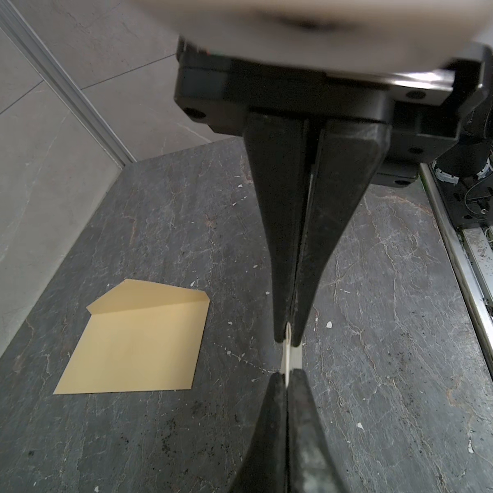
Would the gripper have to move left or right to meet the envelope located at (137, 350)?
It's left for the envelope located at (137, 350).
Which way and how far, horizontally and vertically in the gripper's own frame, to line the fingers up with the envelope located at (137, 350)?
You'd move 8.2 inches to the left and 8.8 inches down.
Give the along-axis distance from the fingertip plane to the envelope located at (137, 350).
The envelope located at (137, 350): 8.6 inches.
